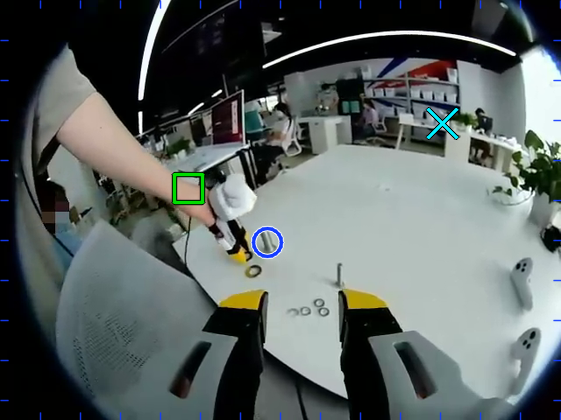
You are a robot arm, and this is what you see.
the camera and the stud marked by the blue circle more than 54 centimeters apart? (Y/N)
N
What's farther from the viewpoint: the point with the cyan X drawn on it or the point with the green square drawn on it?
Looks like the point with the cyan X drawn on it.
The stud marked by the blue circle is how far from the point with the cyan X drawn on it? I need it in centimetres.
About 324.3 centimeters apart.
